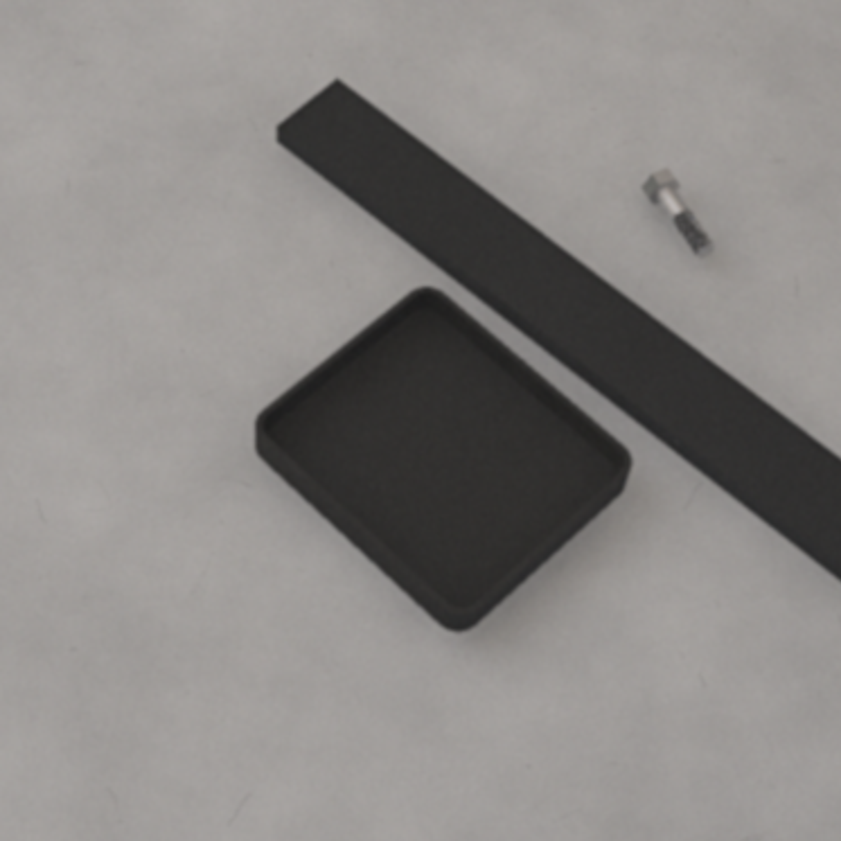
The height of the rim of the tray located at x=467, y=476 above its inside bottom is 1.1 centimetres.
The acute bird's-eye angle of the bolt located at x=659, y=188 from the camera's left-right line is 63 deg.
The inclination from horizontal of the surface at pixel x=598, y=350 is 0 deg.
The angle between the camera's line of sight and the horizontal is 59 deg.
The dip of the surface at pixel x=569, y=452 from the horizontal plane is 0 deg.
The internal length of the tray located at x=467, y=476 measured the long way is 9.9 centimetres.
